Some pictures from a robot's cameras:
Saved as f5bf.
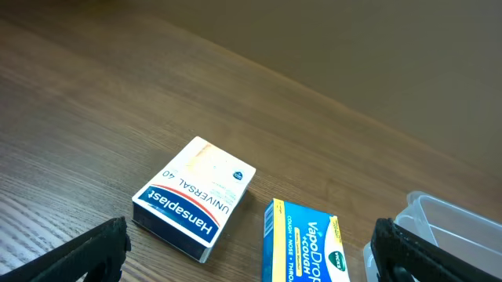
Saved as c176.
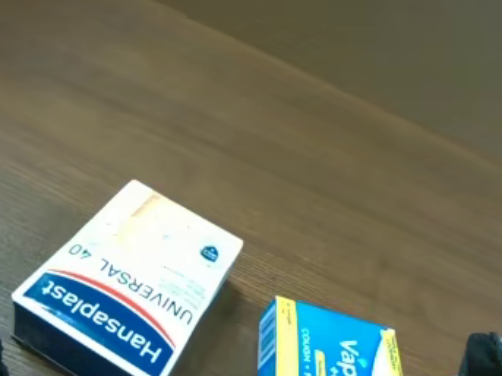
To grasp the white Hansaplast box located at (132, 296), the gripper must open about 78 millimetres.
